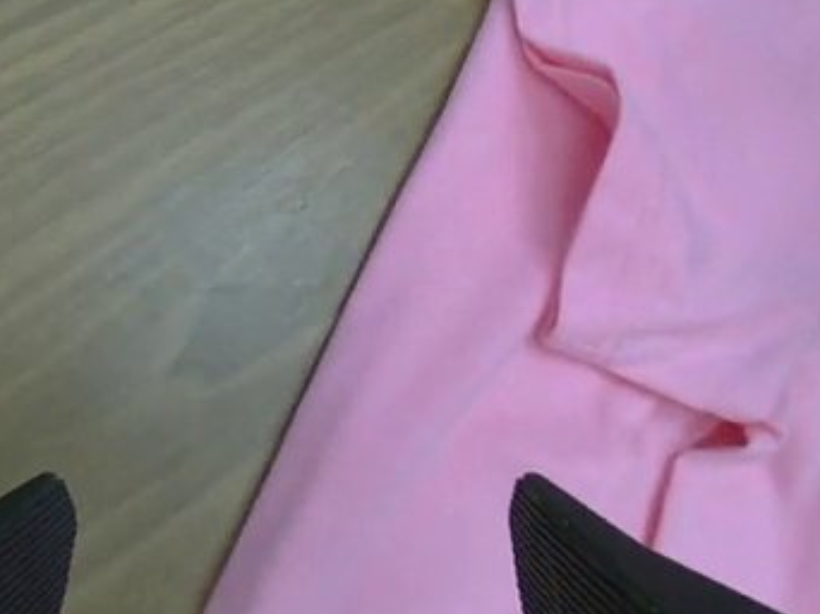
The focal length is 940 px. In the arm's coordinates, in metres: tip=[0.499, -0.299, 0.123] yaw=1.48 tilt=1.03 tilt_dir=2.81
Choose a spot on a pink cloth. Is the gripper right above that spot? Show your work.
Pink cloth: at (679, 262)
Where the gripper would land: (163, 474)
Offset right in the picture ≈ 0.170 m
Offset up in the picture ≈ 0.067 m
Picture right, in the arm's axes = (cos(yaw), sin(yaw)) = (cos(1.48), sin(1.48)) = (0.091, 0.996)
Picture up, in the arm's axes = (-sin(yaw), cos(yaw)) = (-0.996, 0.091)
Move = offset right × picture right + offset up × picture up = 0.170 × (0.091, 0.996) + 0.067 × (-0.996, 0.091) = (-0.051, 0.175) m
Target = tip + move = (0.499, -0.299) + (-0.051, 0.175) = (0.448, -0.124) m
Length of the move = √((-0.051)² + 0.175²) = 0.182 m
Lined up (within 0.02 m)? 0.182 ≥ 0.02, so no
